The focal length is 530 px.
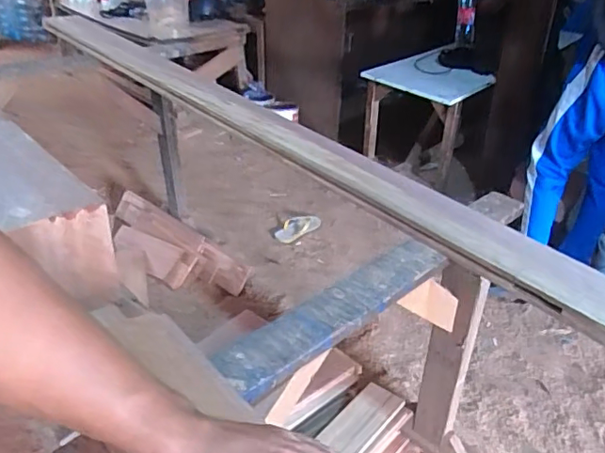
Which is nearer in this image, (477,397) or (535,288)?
(535,288)

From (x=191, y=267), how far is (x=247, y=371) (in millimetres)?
1342

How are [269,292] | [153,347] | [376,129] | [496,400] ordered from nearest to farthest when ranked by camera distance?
[153,347] → [496,400] → [269,292] → [376,129]

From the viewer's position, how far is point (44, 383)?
383mm

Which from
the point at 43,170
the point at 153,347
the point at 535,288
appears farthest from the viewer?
the point at 535,288

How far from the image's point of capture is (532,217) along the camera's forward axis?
1.776 m

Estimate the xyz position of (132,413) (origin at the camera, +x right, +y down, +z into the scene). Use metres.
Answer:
(-0.124, 0.138, 0.403)

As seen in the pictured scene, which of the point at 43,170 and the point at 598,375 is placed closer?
the point at 43,170

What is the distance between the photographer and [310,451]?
1.471 feet

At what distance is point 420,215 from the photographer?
0.968 m

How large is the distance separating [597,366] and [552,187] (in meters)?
0.596

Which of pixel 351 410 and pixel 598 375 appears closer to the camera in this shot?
pixel 351 410

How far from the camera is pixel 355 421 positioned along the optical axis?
132.7 cm

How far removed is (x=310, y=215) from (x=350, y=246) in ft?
1.080

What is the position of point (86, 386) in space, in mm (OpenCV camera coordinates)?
(-153, 114, 393)

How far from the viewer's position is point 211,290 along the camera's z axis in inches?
78.54

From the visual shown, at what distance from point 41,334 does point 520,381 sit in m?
1.532

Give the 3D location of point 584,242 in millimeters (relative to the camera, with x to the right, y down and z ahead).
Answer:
(1027, 59, 1854)

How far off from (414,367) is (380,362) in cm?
11.1

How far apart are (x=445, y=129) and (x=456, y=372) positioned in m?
1.252

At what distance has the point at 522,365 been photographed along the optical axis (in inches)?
64.47

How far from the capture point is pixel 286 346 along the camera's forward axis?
2.419 feet

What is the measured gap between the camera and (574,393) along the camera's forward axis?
1.531m
